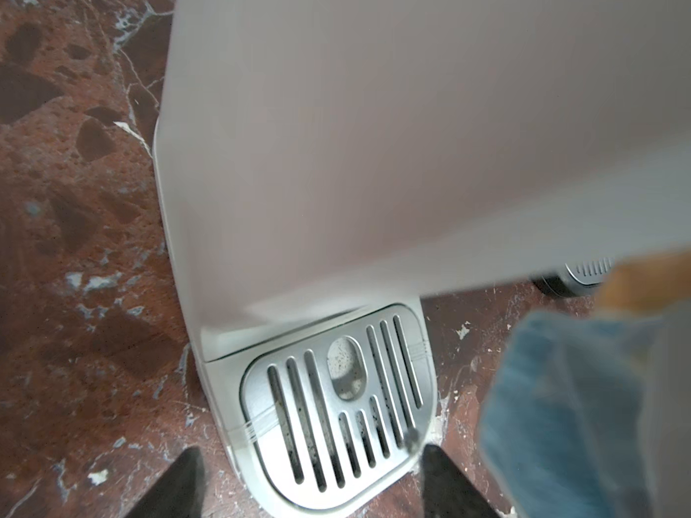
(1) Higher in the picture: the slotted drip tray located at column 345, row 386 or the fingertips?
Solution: The slotted drip tray located at column 345, row 386
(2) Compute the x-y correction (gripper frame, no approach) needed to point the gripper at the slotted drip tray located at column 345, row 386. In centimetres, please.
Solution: Right 1.7 centimetres, down 3.4 centimetres
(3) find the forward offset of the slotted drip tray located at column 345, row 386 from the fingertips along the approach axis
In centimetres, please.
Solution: Around 6.3 centimetres
